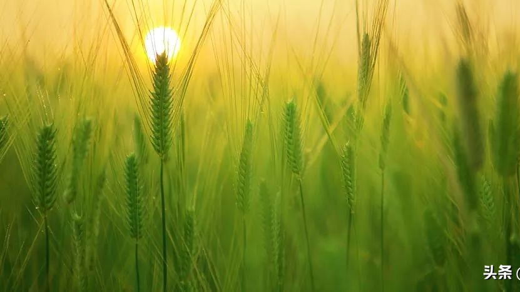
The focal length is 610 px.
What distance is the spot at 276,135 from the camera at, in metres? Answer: Along the camera's viewing axis, the spot at 276,135 is 0.477 metres out.
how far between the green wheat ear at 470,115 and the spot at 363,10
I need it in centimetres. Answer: A straight line from the green wheat ear at 470,115 to the spot at 363,10 would be 12.1 centimetres long.
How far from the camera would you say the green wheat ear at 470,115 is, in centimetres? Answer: Along the camera's viewing axis, the green wheat ear at 470,115 is 40.9 centimetres out.
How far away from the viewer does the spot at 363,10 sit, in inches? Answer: In camera coordinates, the spot at 363,10 has a depth of 18.7 inches.
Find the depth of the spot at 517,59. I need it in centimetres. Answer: From the lens, the spot at 517,59 is about 47.6 centimetres away.
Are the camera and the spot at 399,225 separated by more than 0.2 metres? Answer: Yes.
